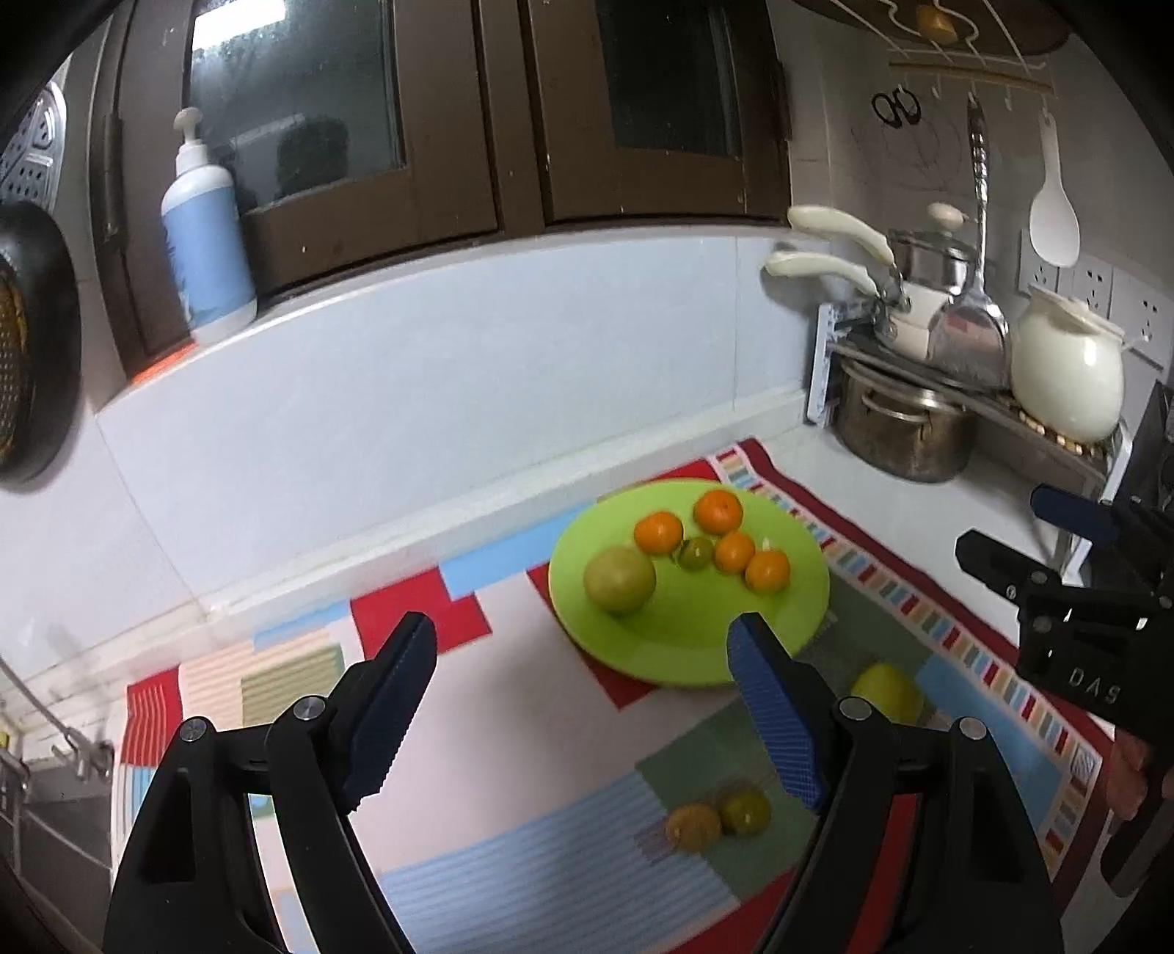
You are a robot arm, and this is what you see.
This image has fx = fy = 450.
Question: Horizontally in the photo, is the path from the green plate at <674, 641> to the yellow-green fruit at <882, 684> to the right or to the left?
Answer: right

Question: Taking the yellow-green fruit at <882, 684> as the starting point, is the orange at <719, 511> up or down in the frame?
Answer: up

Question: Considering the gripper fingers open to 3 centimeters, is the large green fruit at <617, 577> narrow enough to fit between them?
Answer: no

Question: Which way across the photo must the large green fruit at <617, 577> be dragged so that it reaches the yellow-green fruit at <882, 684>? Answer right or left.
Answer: right

